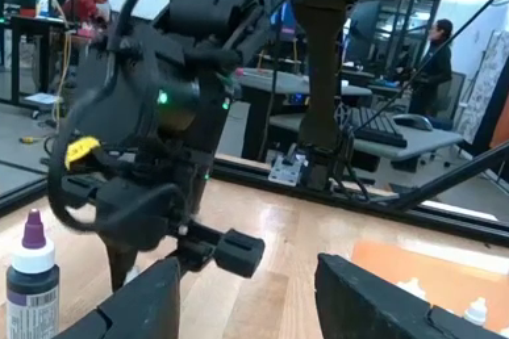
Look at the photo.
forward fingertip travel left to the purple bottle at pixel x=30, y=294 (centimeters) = 14.2
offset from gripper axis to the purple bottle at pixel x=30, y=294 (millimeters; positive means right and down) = [-125, 103]
